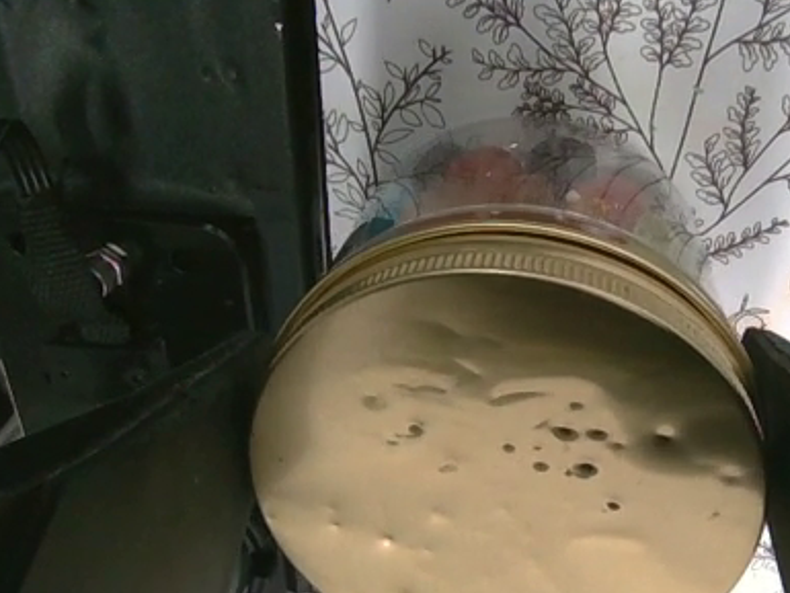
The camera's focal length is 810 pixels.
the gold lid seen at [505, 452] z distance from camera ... 11.5 centimeters
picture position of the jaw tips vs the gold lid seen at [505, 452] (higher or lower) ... higher
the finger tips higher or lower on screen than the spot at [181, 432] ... higher
